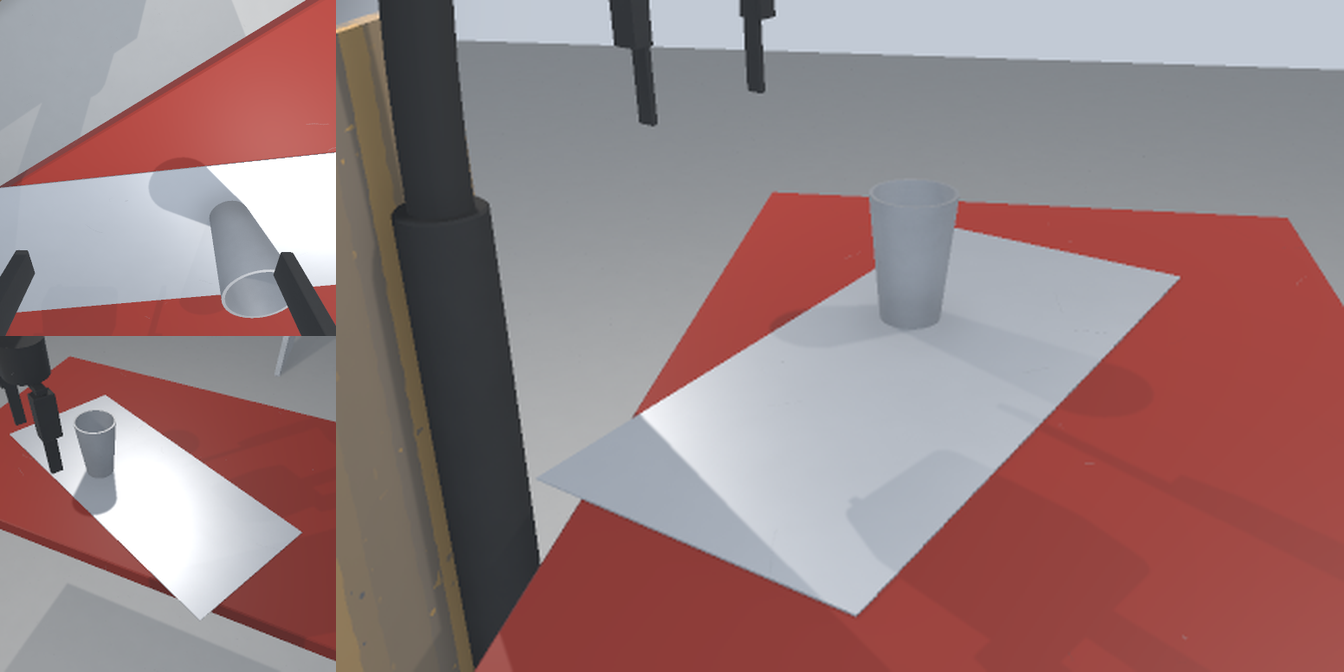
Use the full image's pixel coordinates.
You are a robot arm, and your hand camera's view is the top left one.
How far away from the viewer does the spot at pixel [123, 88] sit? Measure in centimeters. 95.3 cm
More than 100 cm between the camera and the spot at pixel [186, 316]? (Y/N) N
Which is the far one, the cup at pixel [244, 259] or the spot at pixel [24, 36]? the spot at pixel [24, 36]
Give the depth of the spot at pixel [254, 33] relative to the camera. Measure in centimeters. 24.2 cm
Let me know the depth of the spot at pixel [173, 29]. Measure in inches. 34.0 in
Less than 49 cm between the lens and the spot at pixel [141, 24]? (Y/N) N
